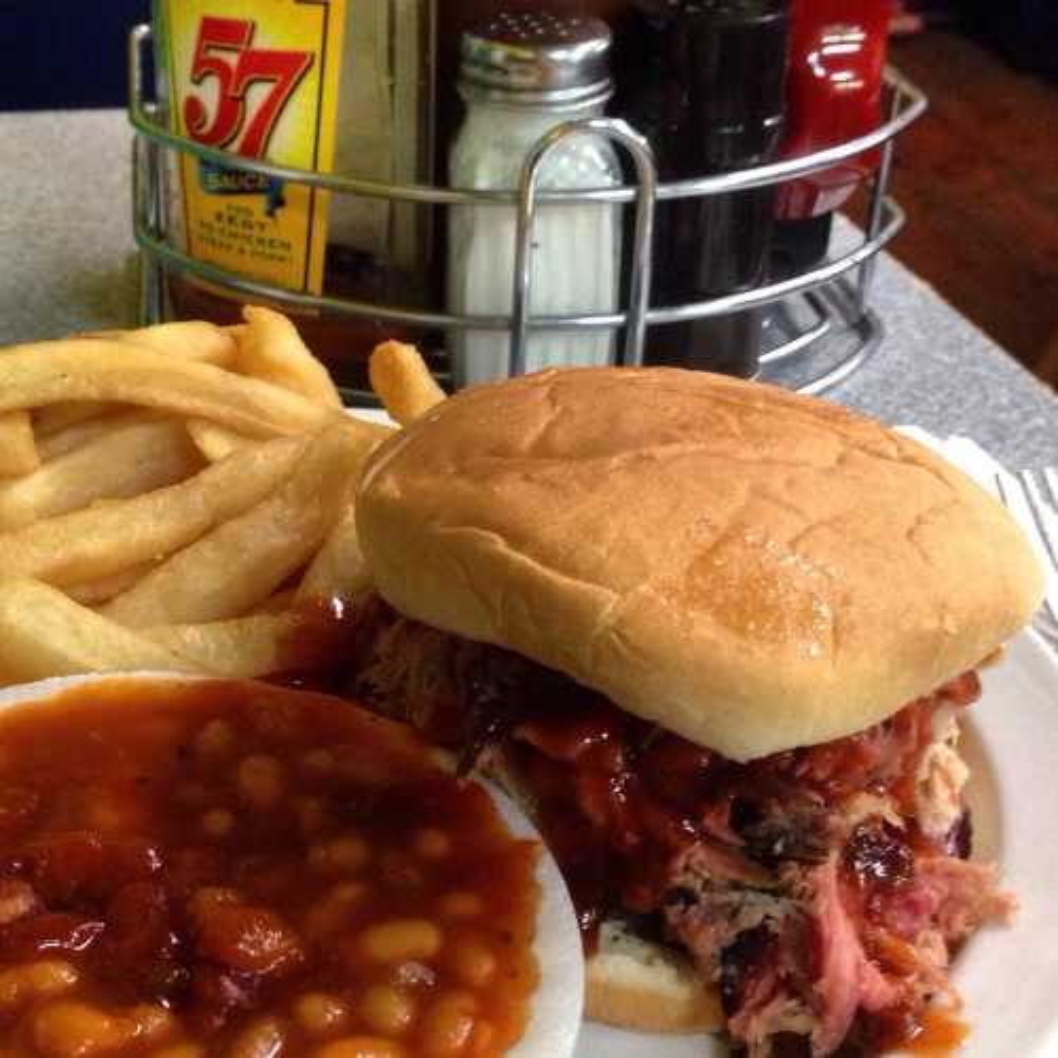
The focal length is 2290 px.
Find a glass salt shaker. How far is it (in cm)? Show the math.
Pixel: (494, 157)
Opposite edges: (527, 369), (536, 17)
Size in the image = √((536 − 527)² + (369 − 17)²) = 352 px
Real size ≈ 9.1 cm
Depth = focal length × real size / size in the image = 2290 × 9.1 / 352 = 59.2 cm
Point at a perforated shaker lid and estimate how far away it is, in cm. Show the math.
Pixel: (538, 60)
Opposite edges: (462, 56), (608, 62)
Size in the image = √((608 − 462)² + (62 − 56)²) = 146 px
Real size ≈ 3.7 cm
Depth = focal length × real size / size in the image = 2290 × 3.7 / 146 = 58.0 cm
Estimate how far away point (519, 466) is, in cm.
46.1
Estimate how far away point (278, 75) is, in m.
0.589
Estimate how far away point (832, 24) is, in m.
0.645
